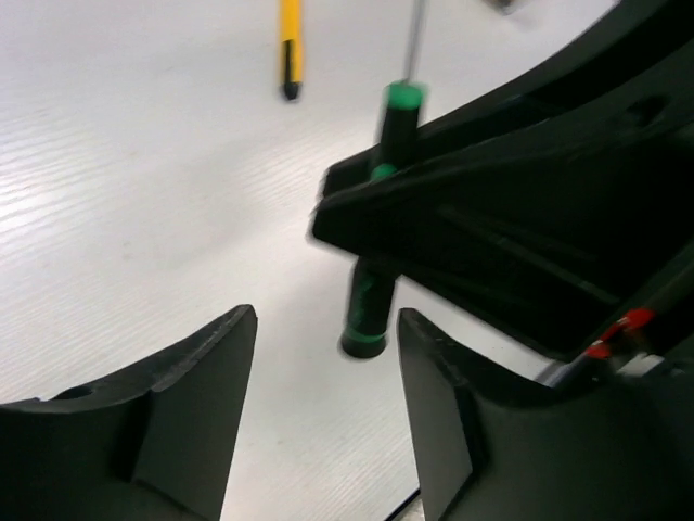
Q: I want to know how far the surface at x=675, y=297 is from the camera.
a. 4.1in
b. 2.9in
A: a. 4.1in
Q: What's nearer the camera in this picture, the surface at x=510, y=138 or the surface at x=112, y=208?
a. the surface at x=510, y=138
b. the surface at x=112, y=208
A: a. the surface at x=510, y=138
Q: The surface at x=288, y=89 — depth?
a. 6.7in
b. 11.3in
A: b. 11.3in
